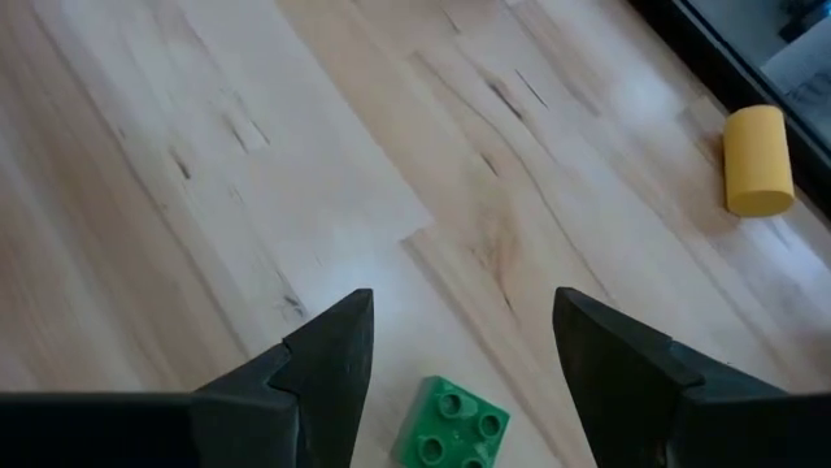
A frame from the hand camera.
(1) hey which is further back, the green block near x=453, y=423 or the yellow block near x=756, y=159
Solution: The yellow block
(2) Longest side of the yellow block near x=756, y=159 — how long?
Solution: 6.7 cm
